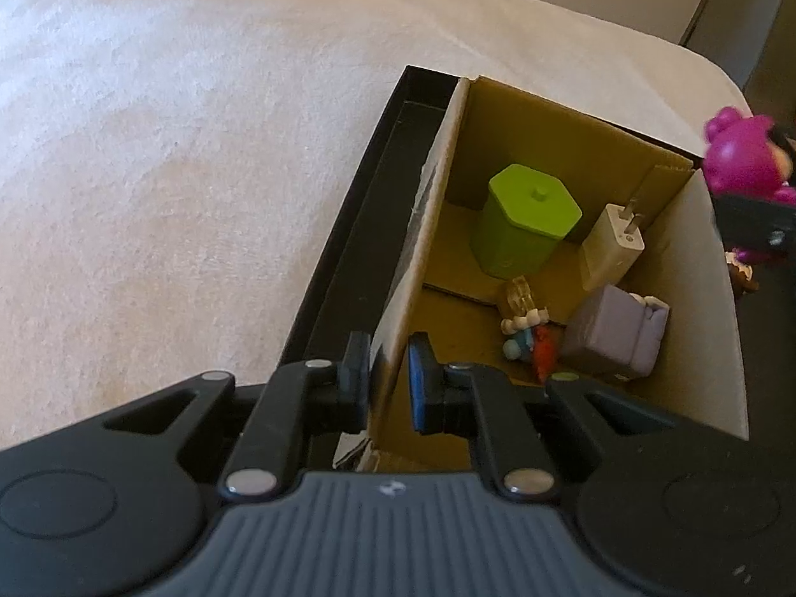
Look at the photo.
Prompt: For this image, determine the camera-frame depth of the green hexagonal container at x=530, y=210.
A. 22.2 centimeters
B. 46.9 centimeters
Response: A

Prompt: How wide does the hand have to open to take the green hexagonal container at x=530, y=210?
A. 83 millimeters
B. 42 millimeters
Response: B

